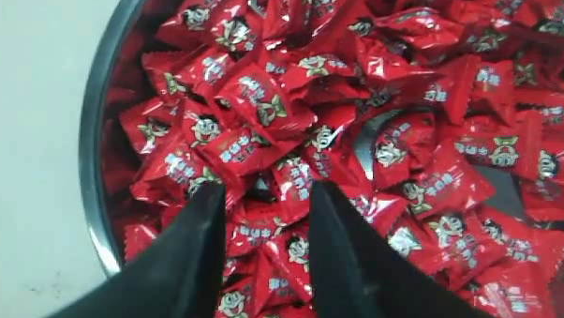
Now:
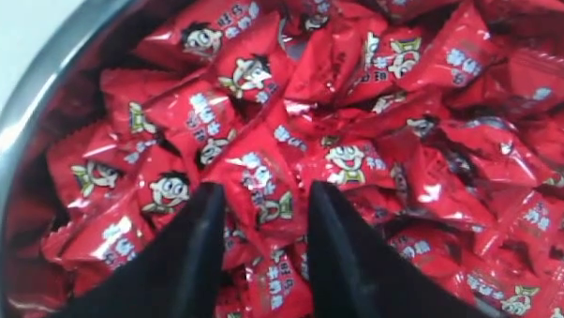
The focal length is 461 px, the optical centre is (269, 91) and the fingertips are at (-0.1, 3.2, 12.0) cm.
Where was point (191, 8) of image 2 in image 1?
[185, 0]
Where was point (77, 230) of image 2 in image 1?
[149, 162]
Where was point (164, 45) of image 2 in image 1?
[174, 27]
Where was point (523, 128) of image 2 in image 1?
[441, 9]
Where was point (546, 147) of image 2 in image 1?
[465, 16]
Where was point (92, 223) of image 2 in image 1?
[158, 156]
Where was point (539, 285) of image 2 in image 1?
[516, 134]
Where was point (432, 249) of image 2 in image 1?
[412, 125]
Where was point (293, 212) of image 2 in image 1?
[287, 112]
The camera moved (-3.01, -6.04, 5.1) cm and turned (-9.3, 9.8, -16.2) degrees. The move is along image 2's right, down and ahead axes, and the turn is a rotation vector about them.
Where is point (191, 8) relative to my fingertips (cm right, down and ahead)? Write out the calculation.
Match in image 1: (185, 0)
Lens distortion: small
With the camera's turn undone = (185, 0) rotated by (9.3, -9.8, 16.2) degrees = (138, -120)
Shift in y = -120 − 8 = -128 px
Pixels from centre = -120 − 91 = -211 px
Depth = (focal length × move down − pixels from centre × move ahead) / shift = (461 × (-6.04) − (-211) × 5.1) / (-128) = (-2784.44 − (-1076.1)) / (-128) = -1708.34 / (-128) = 13.3 cm
Right of the camera = (x − centre x) × depth / focal length = (191 − 269) × 13.3 / 461 = -2.3 cm
Down from the camera = (y − centre y) × depth / focal length = (8 − 91) × 13.3 / 461 = -2.4 cm
Offset = (right, down, depth) − fingertips = (-2.3, -2.4, 13.3) − (-0.1, 3.2, 12.0) = (-2.2, -5.6, 1.3) cm
Would closing now pinch that exact spot? no
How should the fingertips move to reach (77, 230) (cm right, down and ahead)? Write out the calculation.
Match in image 1: (149, 162)
Lens distortion: small
With the camera's turn undone = (149, 162) rotated by (9.3, -9.8, 16.2) degrees = (56, 40)
Shift in y = 40 − 230 = -190 px
Pixels from centre = 40 − 91 = -51 px
Depth = (focal length × move down − pixels from centre × move ahead) / shift = (461 × (-6.04) − (-51) × 5.1) / (-190) = (-2784.44 − (-260.1)) / (-190) = -2524.34 / (-190) = 13.3 cm
Right of the camera = (x − centre x) × depth / focal length = (77 − 269) × 13.3 / 461 = -5.5 cm
Down from the camera = (y − centre y) × depth / focal length = (230 − 91) × 13.3 / 461 = 4.0 cm
Offset = (right, down, depth) − fingertips = (-5.5, 4.0, 13.3) − (-0.1, 3.2, 12.0) = (-5.4, 0.8, 1.3) cm
Would closing now pinch that exact spot? no
